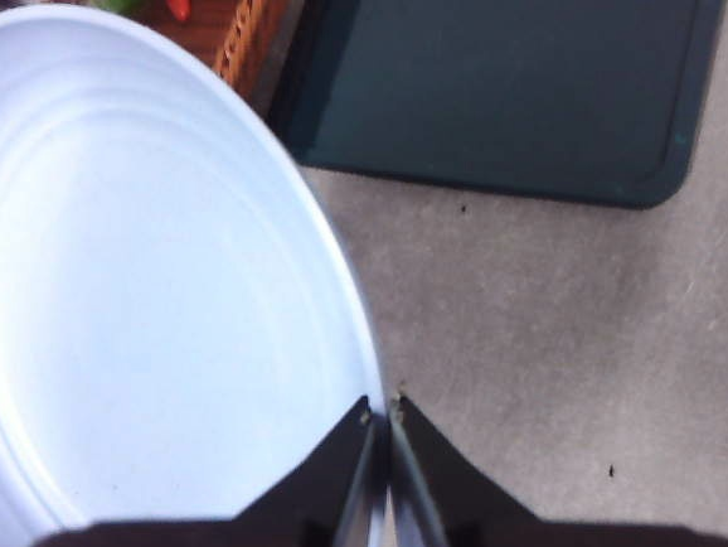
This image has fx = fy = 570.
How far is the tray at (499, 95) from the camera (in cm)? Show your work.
True size ~ 27.0 cm
Edge pixels: (272, 104), (703, 104)
Apparent size = 703 - 272 = 431 px
Depth = focal length * true size / apparent size = 570 * 27.0 / 431 = 35.7 cm
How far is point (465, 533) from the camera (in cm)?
6.8
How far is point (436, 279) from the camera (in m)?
0.338
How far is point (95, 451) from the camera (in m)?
0.197
